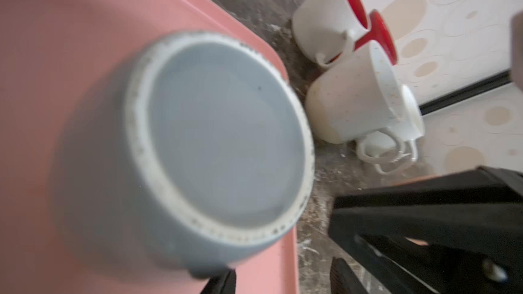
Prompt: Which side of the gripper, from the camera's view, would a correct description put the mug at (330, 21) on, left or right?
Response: Right.

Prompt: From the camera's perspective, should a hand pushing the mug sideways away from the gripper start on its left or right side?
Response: Left.

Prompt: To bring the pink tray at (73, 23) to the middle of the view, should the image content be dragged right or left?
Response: Right.

